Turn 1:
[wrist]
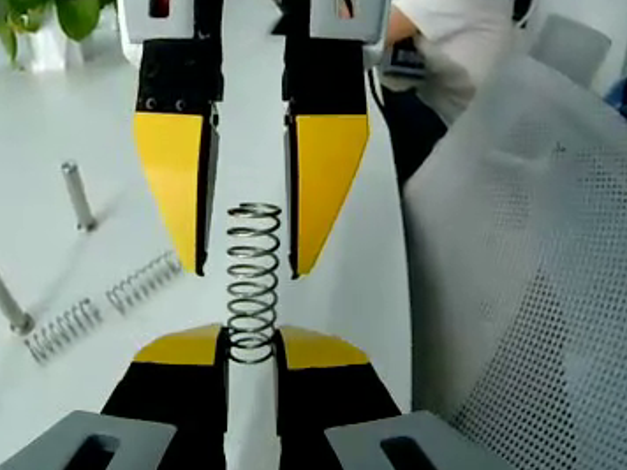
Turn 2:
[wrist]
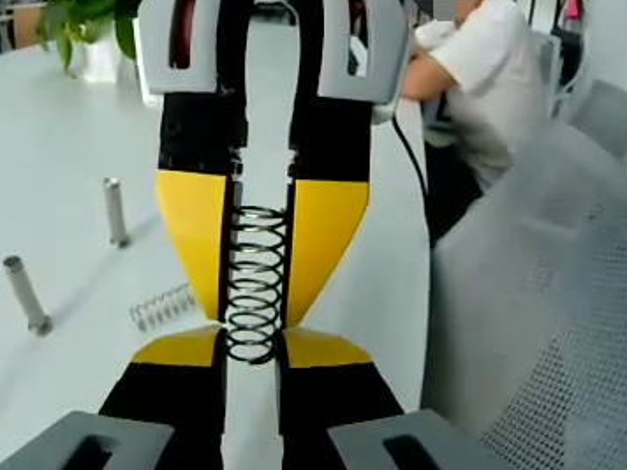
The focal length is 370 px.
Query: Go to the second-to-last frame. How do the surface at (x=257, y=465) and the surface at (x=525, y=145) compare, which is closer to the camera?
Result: the surface at (x=257, y=465)
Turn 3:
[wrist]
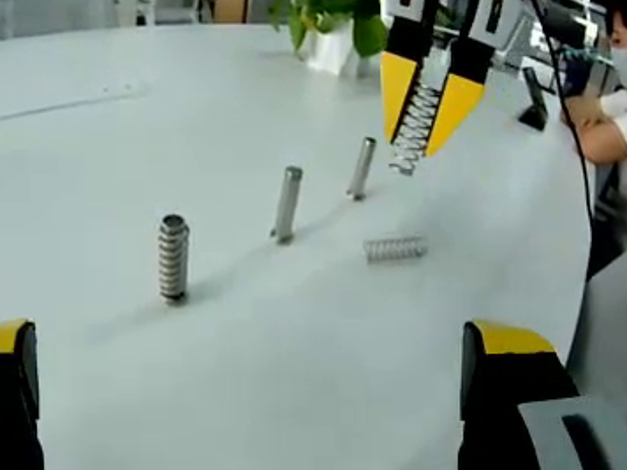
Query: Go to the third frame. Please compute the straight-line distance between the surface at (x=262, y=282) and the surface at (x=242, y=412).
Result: 9.3 centimeters
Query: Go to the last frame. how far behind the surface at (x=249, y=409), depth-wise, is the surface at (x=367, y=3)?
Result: 40.5 centimeters
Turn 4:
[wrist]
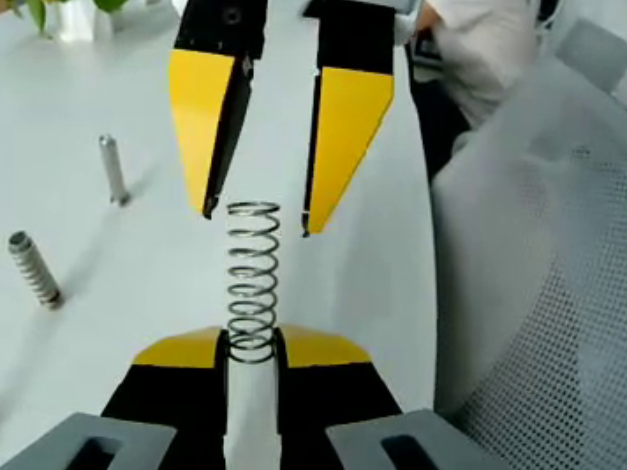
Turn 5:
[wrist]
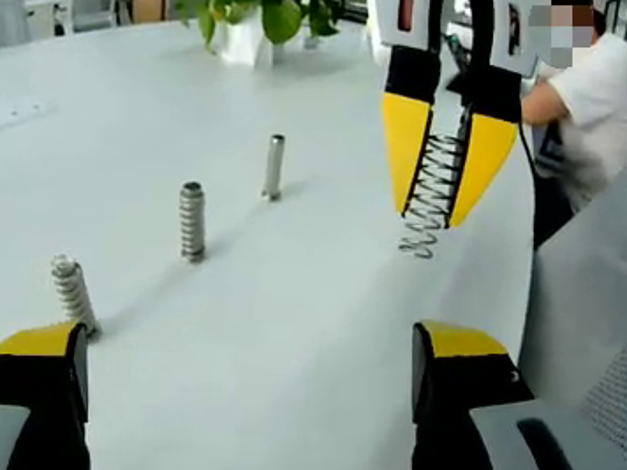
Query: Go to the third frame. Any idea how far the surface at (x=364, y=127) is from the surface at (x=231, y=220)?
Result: 28.9 centimeters
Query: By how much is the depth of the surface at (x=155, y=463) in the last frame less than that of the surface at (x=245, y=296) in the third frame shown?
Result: 8.7 centimeters
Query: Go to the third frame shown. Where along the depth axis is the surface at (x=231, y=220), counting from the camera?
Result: 28.1 centimeters
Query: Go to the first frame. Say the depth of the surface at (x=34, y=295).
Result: 19.5 centimeters
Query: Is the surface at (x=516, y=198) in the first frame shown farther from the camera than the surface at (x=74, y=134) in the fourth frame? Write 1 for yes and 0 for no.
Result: 0
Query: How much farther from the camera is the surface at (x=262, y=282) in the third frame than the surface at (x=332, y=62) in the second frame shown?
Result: 14.6 centimeters
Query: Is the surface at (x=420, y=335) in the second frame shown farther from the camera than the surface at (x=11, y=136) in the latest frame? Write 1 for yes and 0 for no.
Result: 0
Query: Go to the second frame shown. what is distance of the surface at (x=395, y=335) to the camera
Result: 24.7 centimeters
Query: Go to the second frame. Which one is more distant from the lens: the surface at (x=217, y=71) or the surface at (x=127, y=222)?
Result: the surface at (x=127, y=222)
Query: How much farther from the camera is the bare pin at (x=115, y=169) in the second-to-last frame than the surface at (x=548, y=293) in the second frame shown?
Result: 3.5 centimeters
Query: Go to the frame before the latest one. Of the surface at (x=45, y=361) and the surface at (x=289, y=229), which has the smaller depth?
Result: the surface at (x=45, y=361)
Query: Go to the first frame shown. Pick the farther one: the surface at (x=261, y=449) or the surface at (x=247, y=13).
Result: the surface at (x=247, y=13)
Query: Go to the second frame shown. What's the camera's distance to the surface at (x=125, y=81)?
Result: 59.0 centimeters
